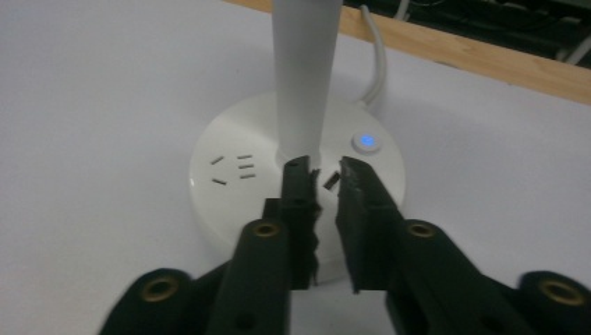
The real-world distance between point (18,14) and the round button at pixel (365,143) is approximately 35.2 cm.
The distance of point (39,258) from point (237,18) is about 25.7 cm.
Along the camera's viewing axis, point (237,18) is 30.3 cm out.
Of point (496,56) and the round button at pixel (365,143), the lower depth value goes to the round button at pixel (365,143).
